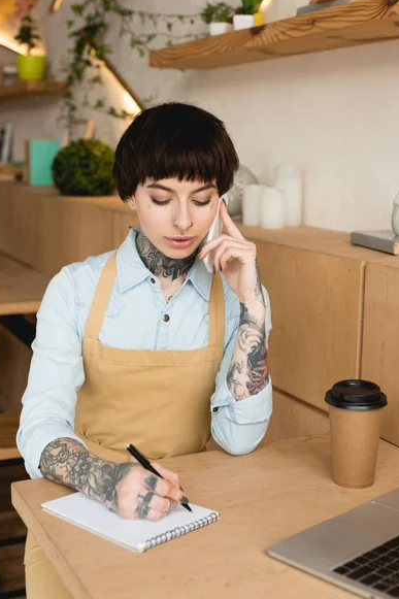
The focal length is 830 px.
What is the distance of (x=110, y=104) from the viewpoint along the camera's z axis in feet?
13.4

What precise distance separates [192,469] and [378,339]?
1.79 ft

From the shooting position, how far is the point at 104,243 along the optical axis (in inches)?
125

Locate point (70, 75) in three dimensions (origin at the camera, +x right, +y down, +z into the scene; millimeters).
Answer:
(-691, -1199, 4430)

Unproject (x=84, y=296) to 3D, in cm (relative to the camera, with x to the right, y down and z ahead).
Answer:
(-24, -1, 172)

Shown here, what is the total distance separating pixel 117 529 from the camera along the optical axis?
1211 millimetres

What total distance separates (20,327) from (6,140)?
2.81 meters

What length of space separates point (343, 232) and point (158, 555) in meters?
1.48

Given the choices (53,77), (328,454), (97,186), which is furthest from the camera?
(53,77)

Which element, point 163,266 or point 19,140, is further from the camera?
point 19,140

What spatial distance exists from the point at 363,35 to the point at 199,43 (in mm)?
734

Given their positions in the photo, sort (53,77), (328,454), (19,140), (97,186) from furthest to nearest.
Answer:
1. (19,140)
2. (53,77)
3. (97,186)
4. (328,454)

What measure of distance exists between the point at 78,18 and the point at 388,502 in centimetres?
369

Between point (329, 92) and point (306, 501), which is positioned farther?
point (329, 92)

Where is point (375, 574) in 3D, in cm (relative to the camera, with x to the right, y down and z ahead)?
(23, 36, 109)

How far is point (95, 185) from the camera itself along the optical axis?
3.69 m

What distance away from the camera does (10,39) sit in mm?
5635

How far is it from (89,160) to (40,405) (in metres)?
2.29

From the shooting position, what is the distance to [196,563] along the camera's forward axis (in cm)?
112

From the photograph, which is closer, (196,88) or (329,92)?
(329,92)

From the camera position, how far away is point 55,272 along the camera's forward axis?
148 inches

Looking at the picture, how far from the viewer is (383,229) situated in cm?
227

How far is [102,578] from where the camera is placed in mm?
1071
